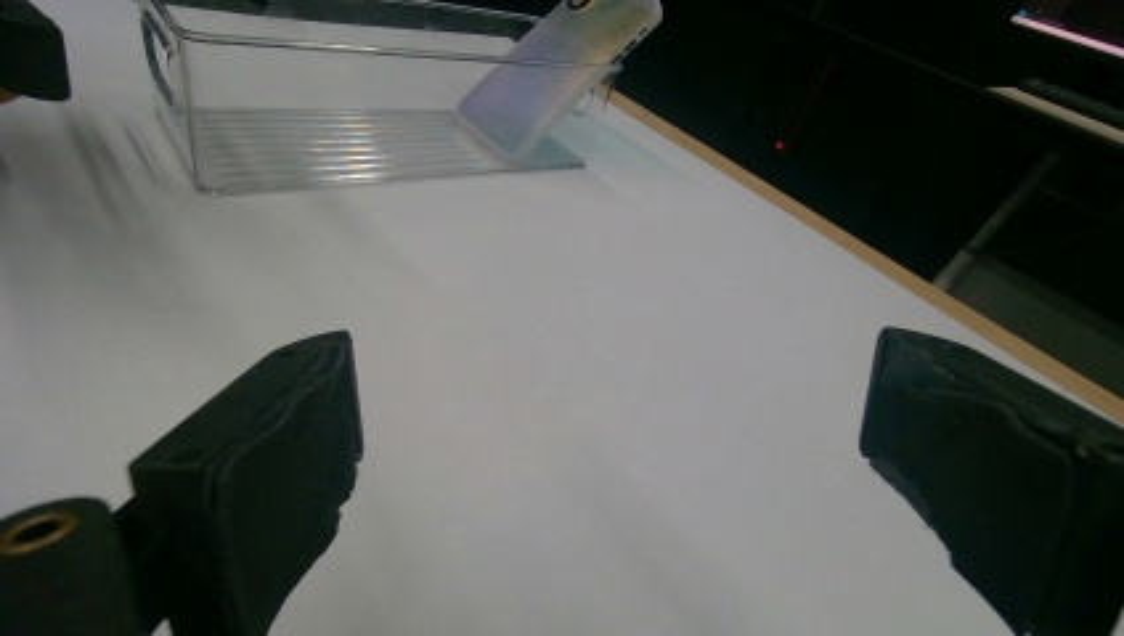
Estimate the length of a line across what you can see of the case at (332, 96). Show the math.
Physical size ≈ 25.4 cm
Opposite edges: (157, 96), (605, 96)
Apparent size = 605 − 157 = 448 px
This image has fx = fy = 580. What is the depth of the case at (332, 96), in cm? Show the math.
Depth = focal length × physical size ÷ apparent size = 580 × 25.4 ÷ 448 = 32.9 cm
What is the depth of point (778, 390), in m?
0.27
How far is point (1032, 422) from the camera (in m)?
0.06
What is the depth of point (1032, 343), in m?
1.41
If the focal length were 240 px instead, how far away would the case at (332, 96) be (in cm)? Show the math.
Depth = focal length × physical size ÷ apparent size = 240 × 25.4 ÷ 448 = 13.6 cm
